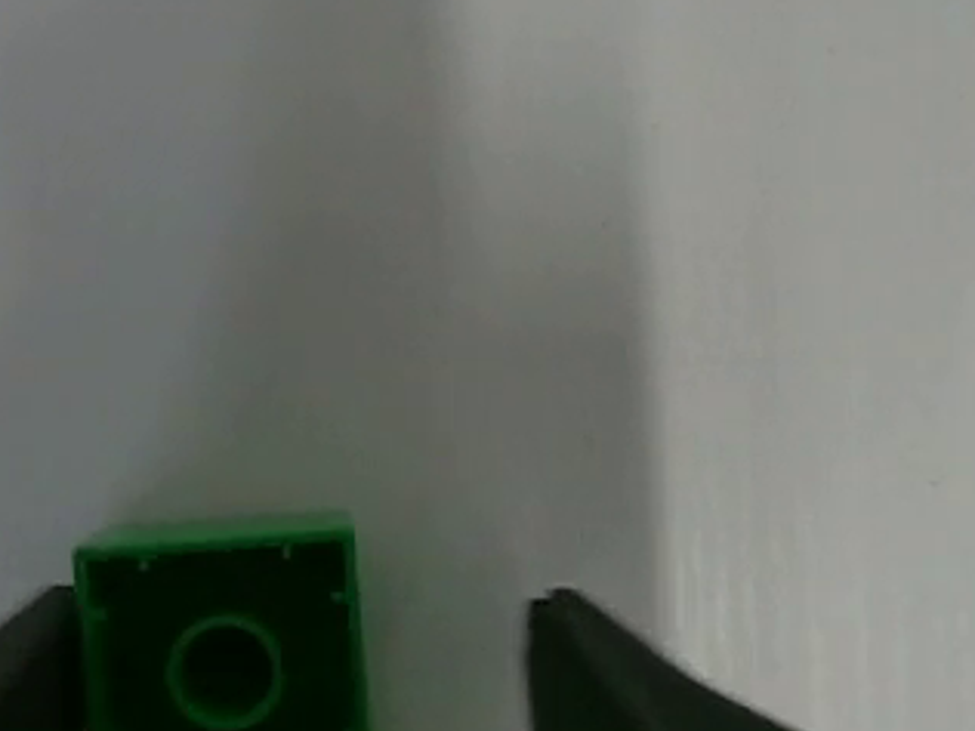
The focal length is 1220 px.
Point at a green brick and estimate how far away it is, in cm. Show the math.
Pixel: (226, 670)
Edge pixels: (89, 679), (362, 657)
Span in pixels = √((362 − 89)² + (679 − 657)²) = 274 px
True span ≈ 3.0 cm
Depth = focal length × true span / span in pixels = 1220 × 3.0 / 274 = 13.4 cm
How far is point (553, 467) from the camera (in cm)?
15.7
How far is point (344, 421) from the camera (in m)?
0.156
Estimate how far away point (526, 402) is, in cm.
15.6
